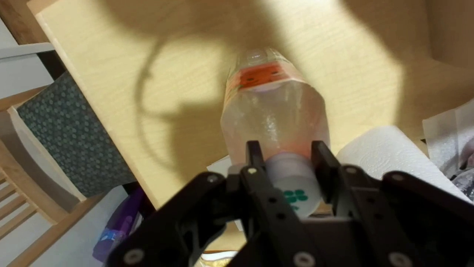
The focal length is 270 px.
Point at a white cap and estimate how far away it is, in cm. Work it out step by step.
Position in the image: (290, 170)
Opposite edges: (276, 154), (317, 205)
Apparent size = √((317 - 276)² + (205 - 154)²) = 65 px
Physical size ≈ 3.8 cm
Depth = focal length · physical size / apparent size = 270 · 3.8 / 65 = 15.8 cm
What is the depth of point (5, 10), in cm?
122.2
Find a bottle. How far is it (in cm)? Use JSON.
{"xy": [274, 112], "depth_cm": 18.5}
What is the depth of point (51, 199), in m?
0.94
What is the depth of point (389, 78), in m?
0.40
